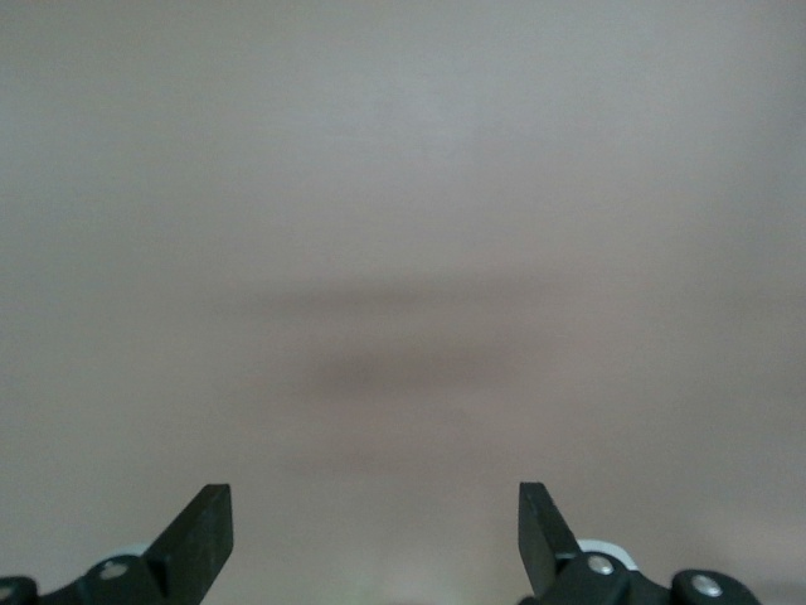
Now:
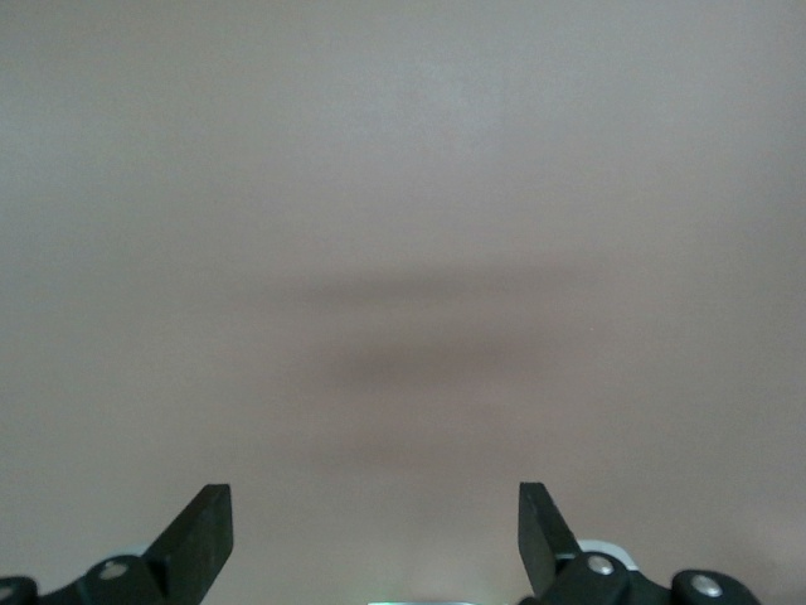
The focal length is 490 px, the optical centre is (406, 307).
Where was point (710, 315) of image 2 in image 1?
[672, 322]
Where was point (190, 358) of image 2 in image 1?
[164, 362]
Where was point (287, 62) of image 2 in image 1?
[267, 70]
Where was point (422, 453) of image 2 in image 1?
[396, 457]
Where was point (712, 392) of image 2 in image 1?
[674, 396]
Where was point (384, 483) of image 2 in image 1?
[358, 487]
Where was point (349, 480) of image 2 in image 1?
[323, 485]
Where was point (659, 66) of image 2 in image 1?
[623, 85]
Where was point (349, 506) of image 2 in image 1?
[323, 510]
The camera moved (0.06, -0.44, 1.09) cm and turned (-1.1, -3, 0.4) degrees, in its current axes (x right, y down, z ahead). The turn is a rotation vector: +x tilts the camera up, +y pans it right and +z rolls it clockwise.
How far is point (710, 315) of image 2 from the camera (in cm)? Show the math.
Same point in image 1: (672, 322)
Lens distortion: small
With the camera's turn undone = (672, 322) rotated by (1.1, 3, -0.4) degrees = (706, 311)
Disparity in x = 706 - 710 = -4 px, too small to triangulate
Estimated depth ≈ 53.7 cm
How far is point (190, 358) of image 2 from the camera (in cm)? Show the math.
Same point in image 1: (164, 362)
Lens distortion: small
With the camera's turn undone = (164, 362) rotated by (1.1, 3, -0.4) degrees = (196, 353)
Disparity in x = 196 - 190 = 6 px, too small to triangulate
Estimated depth ≈ 58.6 cm
